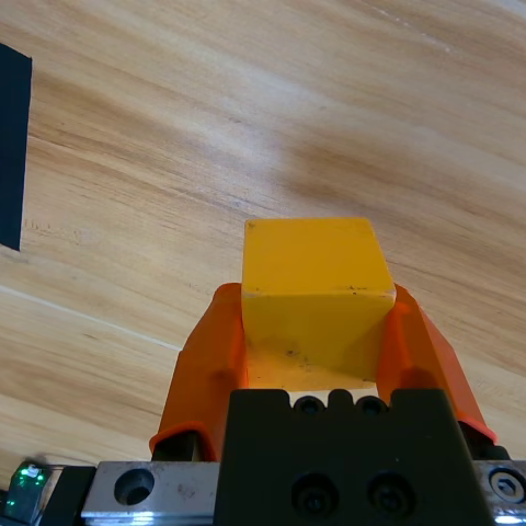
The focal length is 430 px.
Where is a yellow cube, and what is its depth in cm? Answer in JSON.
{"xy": [319, 293], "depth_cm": 11.7}
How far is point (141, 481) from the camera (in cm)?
7.9
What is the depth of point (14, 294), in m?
0.25
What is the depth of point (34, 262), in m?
0.24
